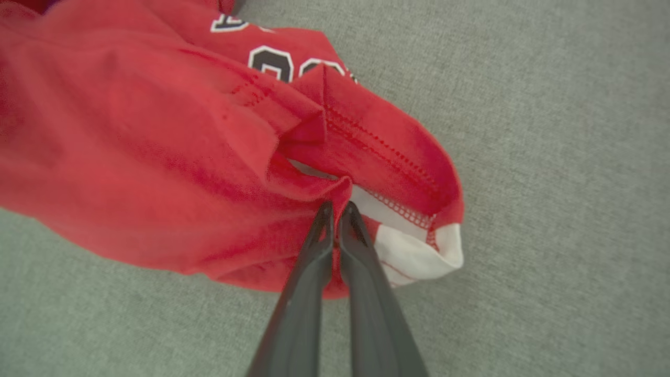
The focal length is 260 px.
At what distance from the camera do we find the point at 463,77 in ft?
0.339

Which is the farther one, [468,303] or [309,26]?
[309,26]

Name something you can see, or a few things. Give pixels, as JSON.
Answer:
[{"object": "crumpled red garment", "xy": [157, 130]}]

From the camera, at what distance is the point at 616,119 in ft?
0.305

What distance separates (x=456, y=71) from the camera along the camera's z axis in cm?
10.4

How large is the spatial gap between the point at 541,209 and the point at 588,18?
0.088 m

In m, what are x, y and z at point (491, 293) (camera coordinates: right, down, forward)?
(0.055, 0.040, 0.088)

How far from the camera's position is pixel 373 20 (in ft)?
0.374

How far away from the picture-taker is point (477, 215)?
9.3 cm

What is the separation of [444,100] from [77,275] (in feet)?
0.607

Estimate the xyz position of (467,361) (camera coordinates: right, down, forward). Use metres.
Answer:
(0.046, 0.063, 0.086)

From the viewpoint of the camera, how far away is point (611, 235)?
0.282 ft

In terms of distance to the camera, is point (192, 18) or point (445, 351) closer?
point (445, 351)

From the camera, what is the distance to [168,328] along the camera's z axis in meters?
0.103

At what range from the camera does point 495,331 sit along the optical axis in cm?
8.6

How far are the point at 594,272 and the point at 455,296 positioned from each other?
0.050 m

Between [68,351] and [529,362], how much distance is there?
7.76 inches
